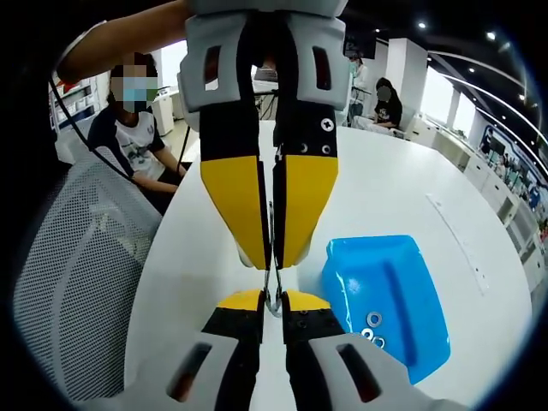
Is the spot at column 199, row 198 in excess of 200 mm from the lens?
yes
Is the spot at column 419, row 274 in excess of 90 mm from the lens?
yes
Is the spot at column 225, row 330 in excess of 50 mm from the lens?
yes
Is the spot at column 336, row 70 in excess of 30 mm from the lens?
yes
